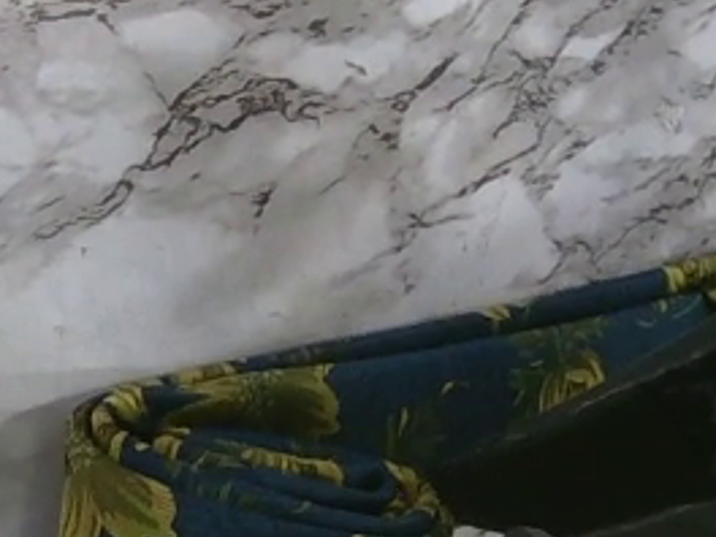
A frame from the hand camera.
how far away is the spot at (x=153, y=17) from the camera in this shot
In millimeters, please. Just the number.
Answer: 196
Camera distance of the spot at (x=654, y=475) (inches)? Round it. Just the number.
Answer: 8
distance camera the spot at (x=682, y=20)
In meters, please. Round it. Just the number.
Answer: 0.29
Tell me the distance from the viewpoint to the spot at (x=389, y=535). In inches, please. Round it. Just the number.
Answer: 7
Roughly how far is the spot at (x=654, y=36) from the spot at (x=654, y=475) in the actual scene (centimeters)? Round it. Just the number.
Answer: 12
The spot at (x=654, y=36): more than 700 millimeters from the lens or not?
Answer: No
